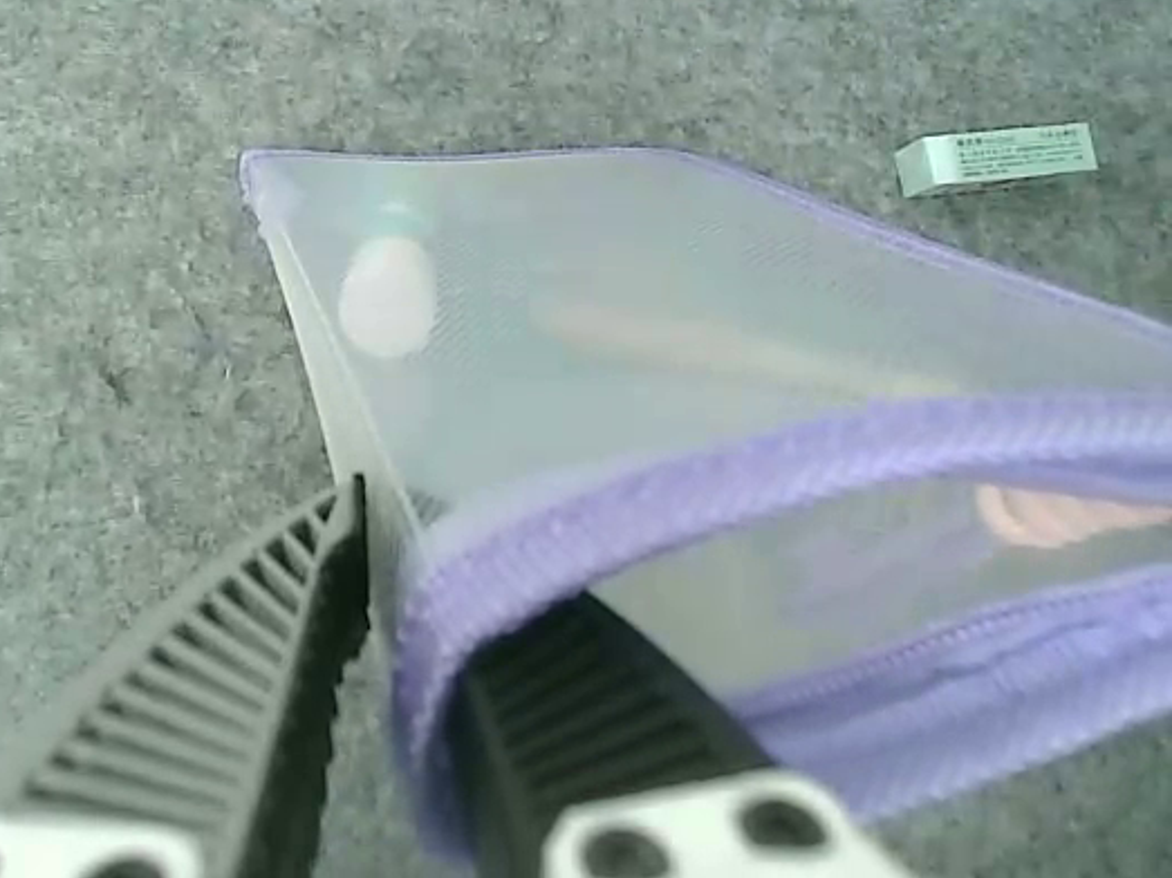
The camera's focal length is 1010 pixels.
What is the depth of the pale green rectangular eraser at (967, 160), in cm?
31.8
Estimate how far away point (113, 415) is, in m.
0.26
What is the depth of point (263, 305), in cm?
27.8
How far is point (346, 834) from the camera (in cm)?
25.1
